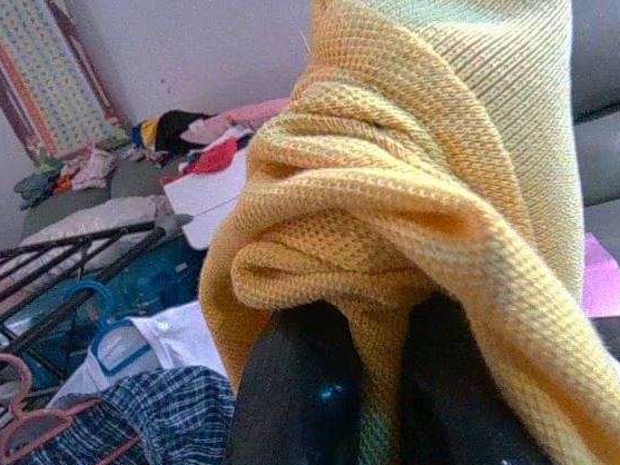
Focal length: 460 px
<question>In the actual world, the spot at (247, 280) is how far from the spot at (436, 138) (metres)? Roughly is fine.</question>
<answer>0.04 metres</answer>
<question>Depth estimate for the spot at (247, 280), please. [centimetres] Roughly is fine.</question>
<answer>7 centimetres</answer>
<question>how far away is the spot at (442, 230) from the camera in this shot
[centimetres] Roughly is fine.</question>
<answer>6 centimetres</answer>
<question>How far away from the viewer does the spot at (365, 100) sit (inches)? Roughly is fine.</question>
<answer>3 inches</answer>
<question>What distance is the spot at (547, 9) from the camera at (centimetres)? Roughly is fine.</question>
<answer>9 centimetres</answer>
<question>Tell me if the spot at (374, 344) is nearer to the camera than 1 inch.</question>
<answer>no</answer>
